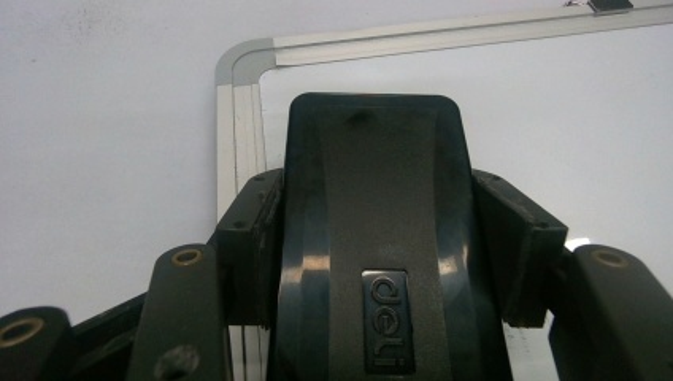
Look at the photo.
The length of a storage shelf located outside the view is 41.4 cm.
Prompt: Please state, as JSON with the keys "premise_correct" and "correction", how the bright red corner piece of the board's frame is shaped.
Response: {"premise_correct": false, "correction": "The corner piece of the board's frame is grey, not bright red, and it is rounded."}

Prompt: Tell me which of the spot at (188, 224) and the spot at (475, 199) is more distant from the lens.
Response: The spot at (188, 224) lies farther out.

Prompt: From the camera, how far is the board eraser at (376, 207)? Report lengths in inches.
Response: About 3.2 inches from the camera.

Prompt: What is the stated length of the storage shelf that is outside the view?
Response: The stated length of the storage shelf is 41.4 cm.

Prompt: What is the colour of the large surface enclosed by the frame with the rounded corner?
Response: White

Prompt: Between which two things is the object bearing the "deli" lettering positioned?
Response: The object bearing the "deli" lettering is positioned between the two jaws of the gripper.

